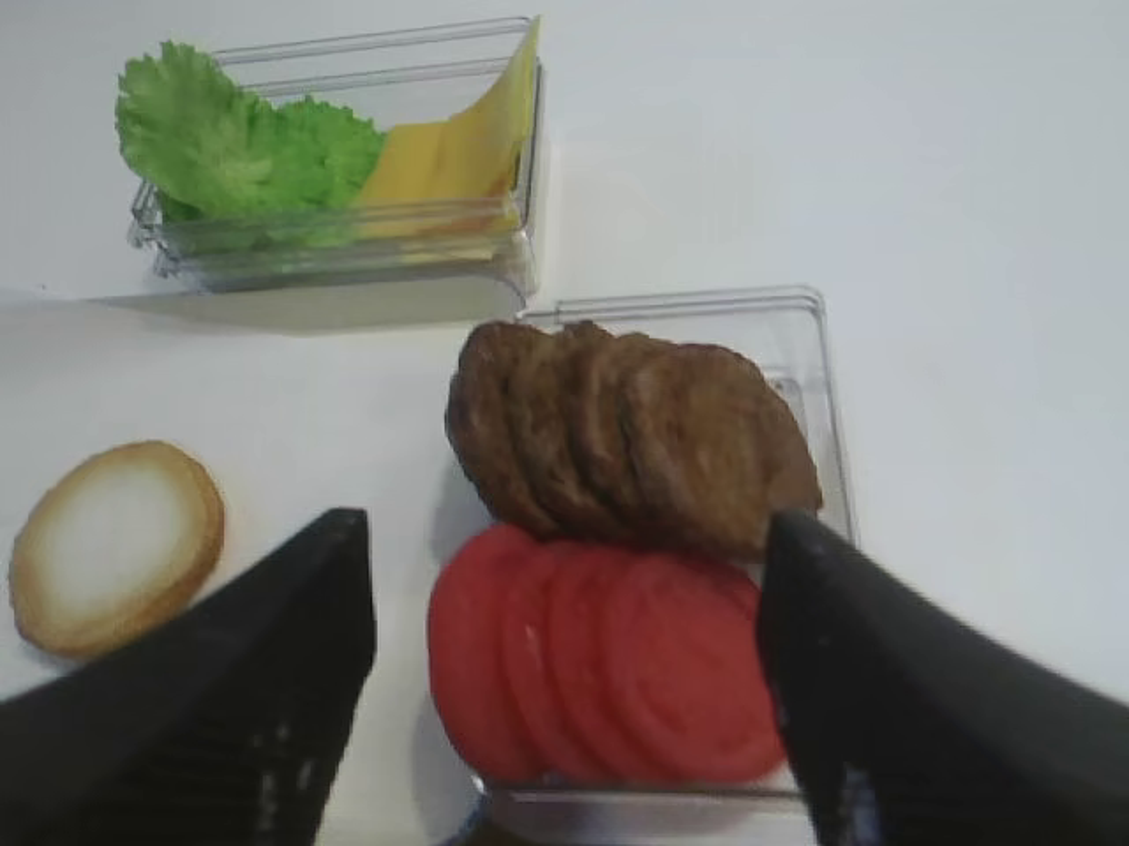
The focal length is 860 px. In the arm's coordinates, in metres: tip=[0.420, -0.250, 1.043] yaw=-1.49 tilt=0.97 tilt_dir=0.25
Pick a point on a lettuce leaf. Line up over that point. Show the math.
Lettuce leaf: pixel (239, 148)
Going straight down, the gripper lands at: (699, 781)
Error right in the image ≈ -0.218 m
Error up in the image ≈ 0.314 m
Image right, in the arm's axes = (cos(yaw), sin(yaw)) = (cos(-1.49), sin(-1.49)) = (0.081, -0.997)
Image up, in the arm's axes = (-sin(yaw), cos(yaw)) = (0.997, 0.081)
Move = error right × image right + error up × image up = -0.218 × (0.081, -0.997) + 0.314 × (0.997, 0.081) = (0.295, 0.243) m
New position = tip + move = (0.420, -0.250) + (0.295, 0.243) = (0.715, -0.007) m
Distance to move = √(0.295² + 0.243²) = 0.382 m
Lined up already (within 0.02 m)? 0.382 ≥ 0.02, so no
